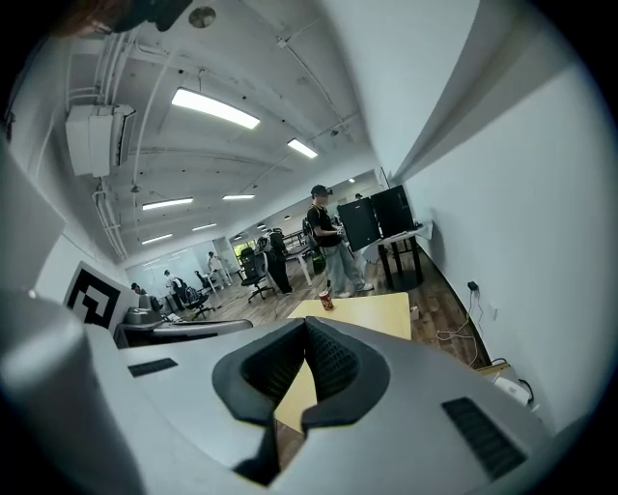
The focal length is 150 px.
Estimate how far from the lens the spot at (x=197, y=219) is. In meters, please. Return JSON. -> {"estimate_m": 4.92}
Need the closer of the spot at (x=383, y=304) and the spot at (x=314, y=112) to the camera. Return JSON. -> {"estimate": "spot at (x=383, y=304)"}
How do the spot at (x=395, y=119) and the spot at (x=278, y=219) compare, which is closer to the camera? Return JSON. -> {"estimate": "spot at (x=395, y=119)"}
